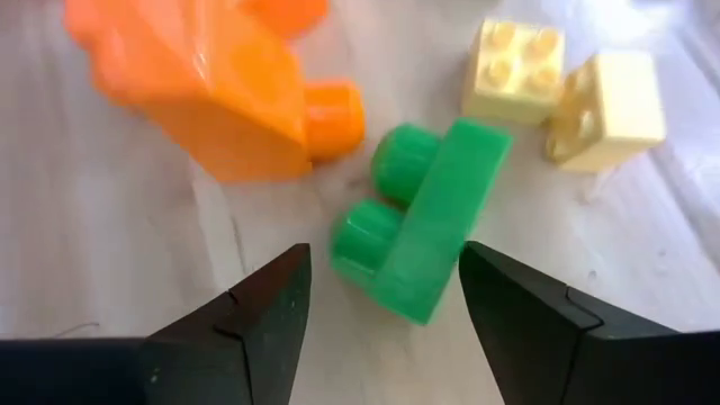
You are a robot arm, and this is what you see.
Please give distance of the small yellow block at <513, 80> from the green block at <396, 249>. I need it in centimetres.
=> 7.8 cm
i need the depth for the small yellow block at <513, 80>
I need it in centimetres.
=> 13.2 cm
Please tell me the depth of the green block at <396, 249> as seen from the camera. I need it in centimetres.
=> 10.7 cm
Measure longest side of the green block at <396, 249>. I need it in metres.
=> 0.057 m
